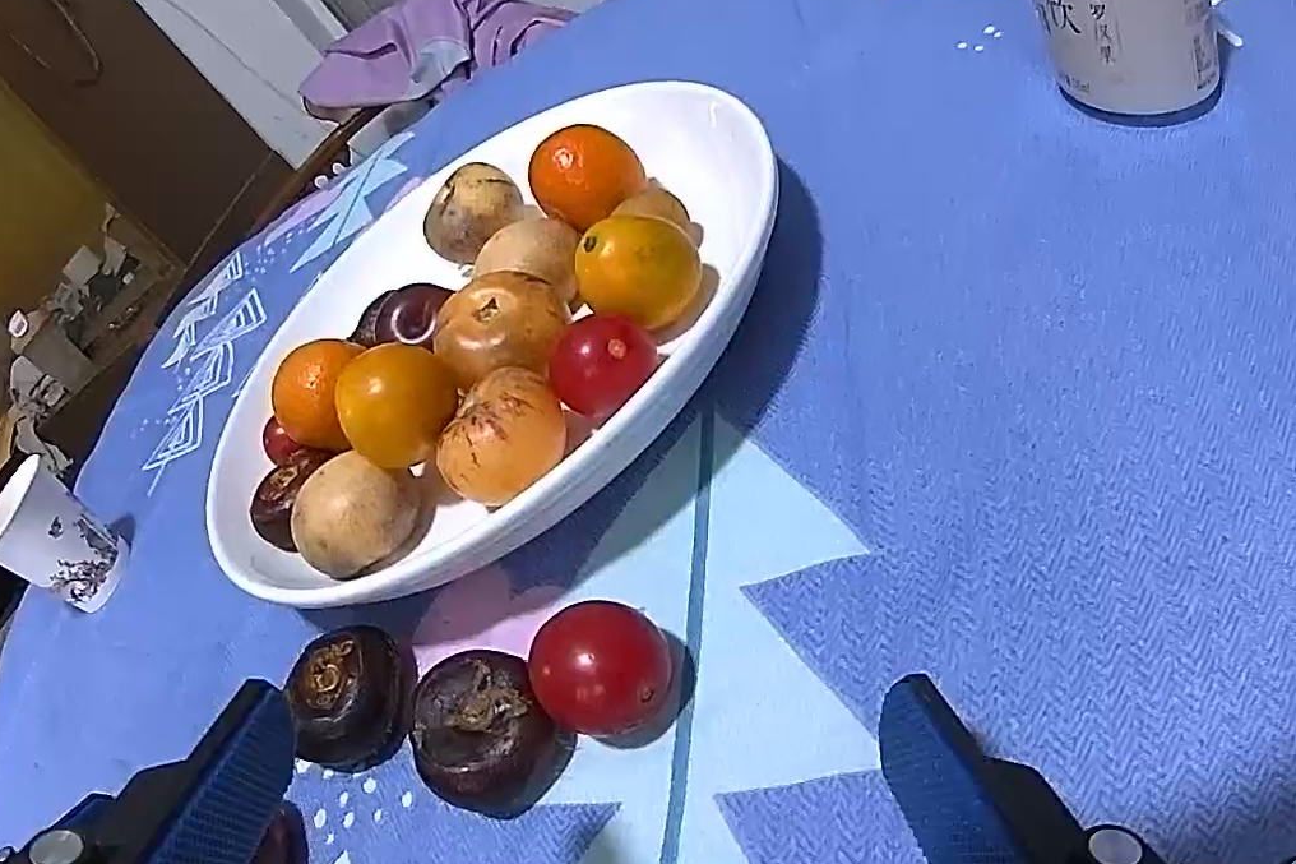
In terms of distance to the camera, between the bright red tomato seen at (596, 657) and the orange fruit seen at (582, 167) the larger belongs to the orange fruit.
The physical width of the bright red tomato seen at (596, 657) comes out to 3.2 cm.
